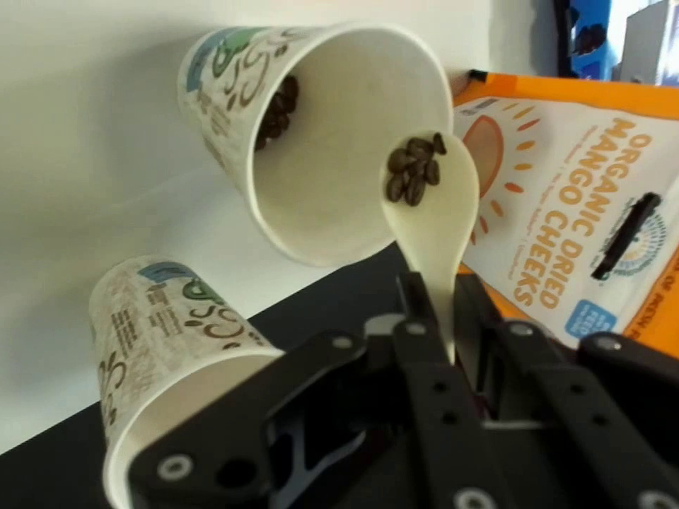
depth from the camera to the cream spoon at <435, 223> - 0.179 m
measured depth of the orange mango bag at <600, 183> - 0.253 m
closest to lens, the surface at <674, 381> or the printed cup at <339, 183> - the surface at <674, 381>
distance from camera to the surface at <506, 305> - 0.293 m
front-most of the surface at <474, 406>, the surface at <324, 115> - the surface at <474, 406>
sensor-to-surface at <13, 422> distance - 0.284 m
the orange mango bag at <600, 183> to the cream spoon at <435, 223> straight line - 0.122 m
